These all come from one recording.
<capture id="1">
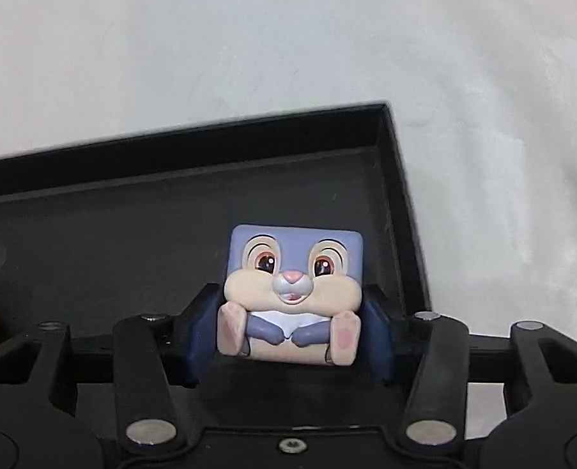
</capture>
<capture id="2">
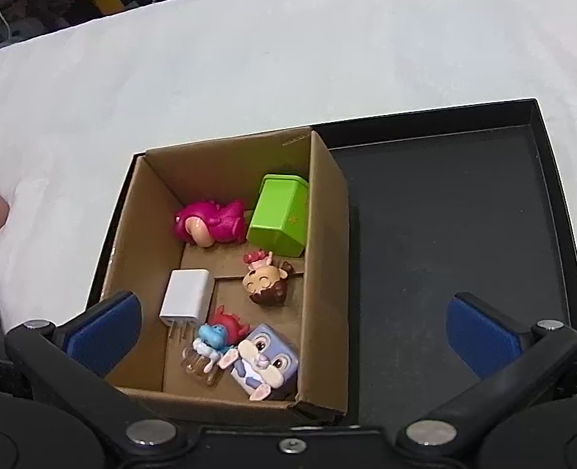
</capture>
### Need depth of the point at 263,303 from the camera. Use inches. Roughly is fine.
roughly 15 inches

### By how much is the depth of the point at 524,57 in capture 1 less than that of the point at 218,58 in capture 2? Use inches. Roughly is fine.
15 inches

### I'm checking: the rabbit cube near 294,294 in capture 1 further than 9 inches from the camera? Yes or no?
no

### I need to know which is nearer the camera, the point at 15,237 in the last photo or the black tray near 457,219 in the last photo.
the black tray near 457,219 in the last photo

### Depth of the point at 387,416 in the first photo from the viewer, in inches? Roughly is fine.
roughly 7 inches

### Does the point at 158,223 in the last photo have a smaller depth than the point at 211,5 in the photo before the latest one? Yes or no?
no

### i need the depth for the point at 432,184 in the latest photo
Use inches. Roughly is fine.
roughly 16 inches

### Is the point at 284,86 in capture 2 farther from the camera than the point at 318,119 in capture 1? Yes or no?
yes

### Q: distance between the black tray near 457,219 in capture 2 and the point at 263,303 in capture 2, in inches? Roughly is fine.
roughly 7 inches

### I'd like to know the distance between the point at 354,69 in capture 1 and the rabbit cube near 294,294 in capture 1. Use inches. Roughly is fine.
roughly 5 inches

